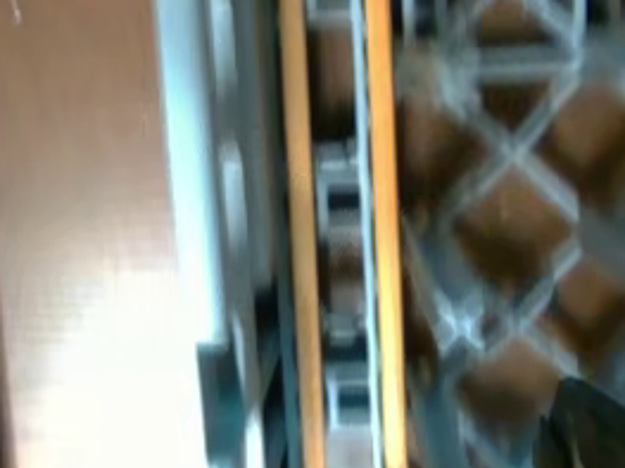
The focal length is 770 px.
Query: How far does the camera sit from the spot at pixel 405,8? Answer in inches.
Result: Estimated at 9.0 inches.
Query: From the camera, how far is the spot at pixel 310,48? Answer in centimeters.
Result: It's about 23.6 centimeters away.
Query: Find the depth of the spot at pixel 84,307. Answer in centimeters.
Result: Roughly 27.2 centimeters from the viewpoint.
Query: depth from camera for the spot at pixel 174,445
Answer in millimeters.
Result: 285 millimeters or so.
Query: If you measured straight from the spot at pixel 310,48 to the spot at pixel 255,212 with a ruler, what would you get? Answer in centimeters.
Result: They're about 6.3 centimeters apart.
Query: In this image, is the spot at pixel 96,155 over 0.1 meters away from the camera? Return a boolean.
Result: True
